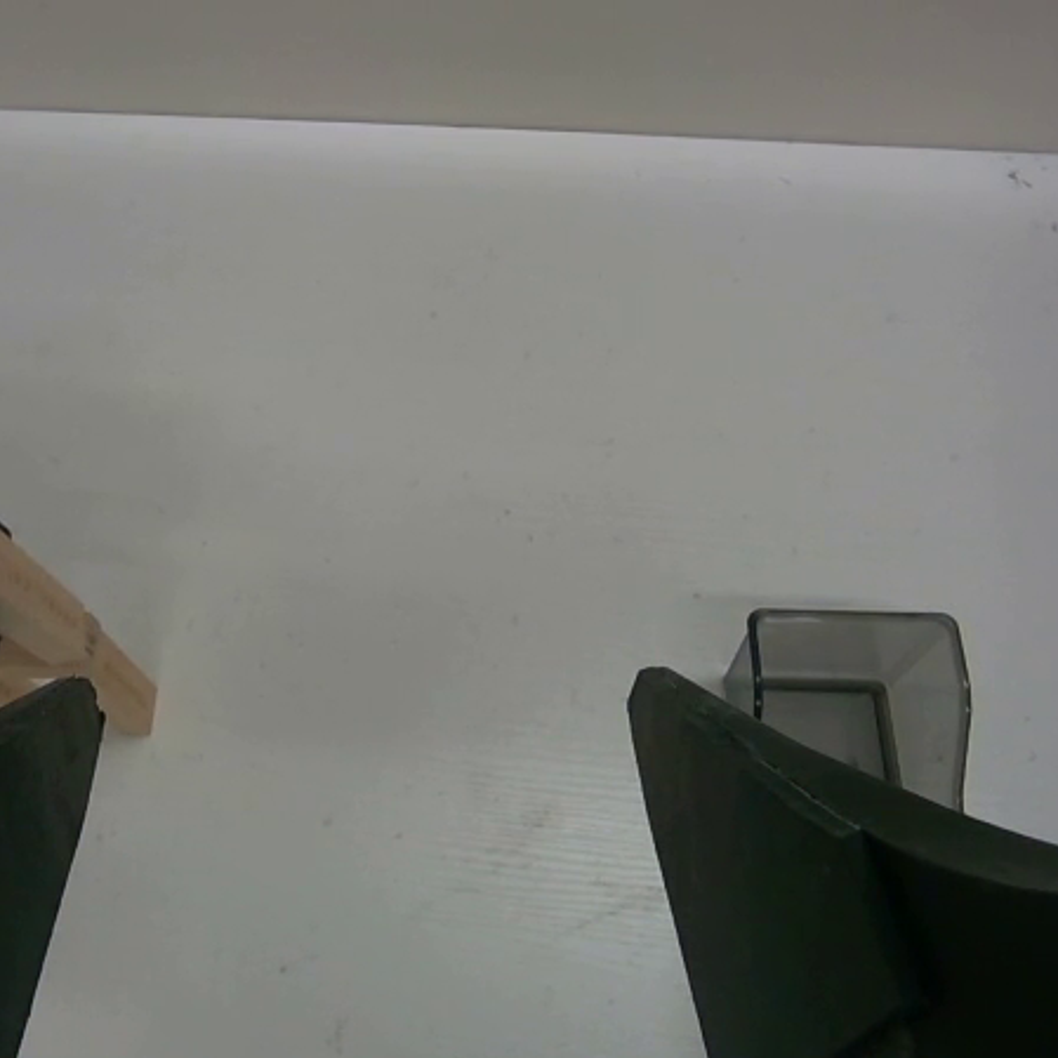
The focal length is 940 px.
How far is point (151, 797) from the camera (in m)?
0.426
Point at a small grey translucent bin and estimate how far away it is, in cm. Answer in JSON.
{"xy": [870, 689], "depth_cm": 41.4}
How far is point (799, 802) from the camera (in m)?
0.089
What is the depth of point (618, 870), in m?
0.392
